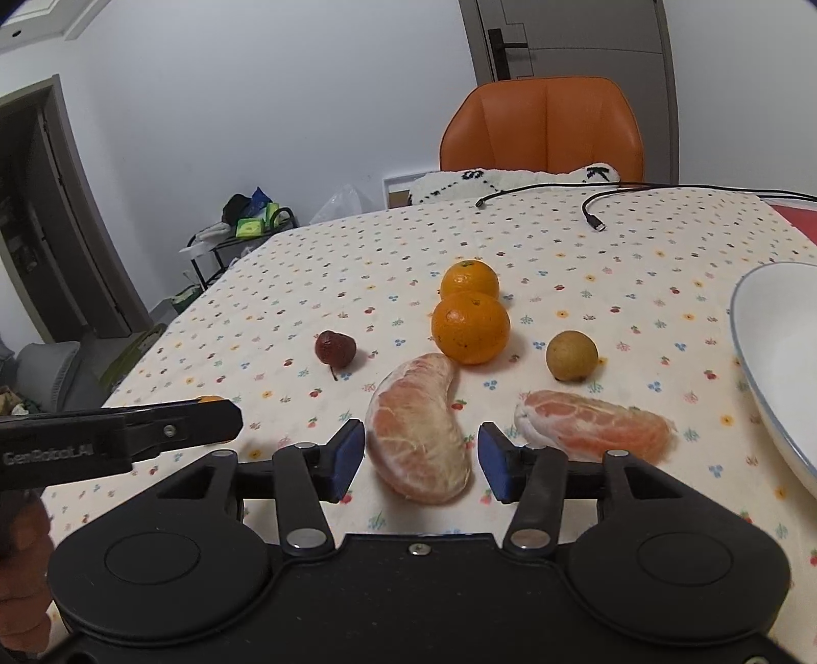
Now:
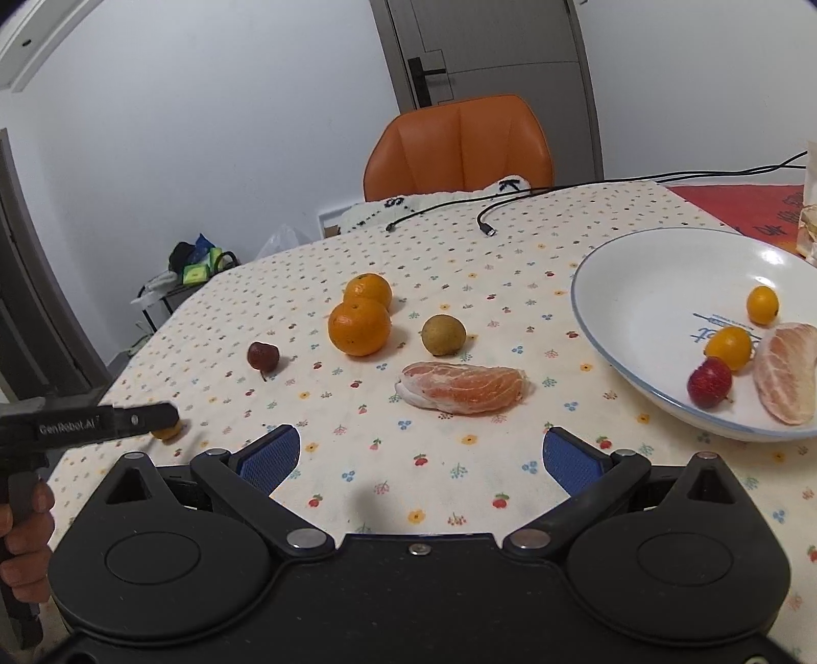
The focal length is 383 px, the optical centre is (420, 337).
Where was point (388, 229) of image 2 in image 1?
[478, 205]
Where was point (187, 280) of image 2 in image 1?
[240, 233]
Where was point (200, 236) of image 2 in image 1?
[258, 190]
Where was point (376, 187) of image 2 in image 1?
[453, 156]
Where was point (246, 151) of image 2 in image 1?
[312, 108]
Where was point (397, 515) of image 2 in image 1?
hidden
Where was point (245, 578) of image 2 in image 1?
on the gripper
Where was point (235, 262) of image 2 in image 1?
[292, 218]
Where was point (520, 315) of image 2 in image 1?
[651, 340]
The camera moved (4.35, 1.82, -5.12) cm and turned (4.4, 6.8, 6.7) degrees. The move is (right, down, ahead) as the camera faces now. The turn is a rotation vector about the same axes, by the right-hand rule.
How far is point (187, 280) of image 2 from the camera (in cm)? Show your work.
Same point in image 1: (240, 233)
Lens distortion: too large to triangulate
Depth ≈ 162.9 cm
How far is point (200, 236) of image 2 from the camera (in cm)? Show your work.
Same point in image 1: (258, 190)
Lens distortion: too large to triangulate
Depth ≈ 171.0 cm
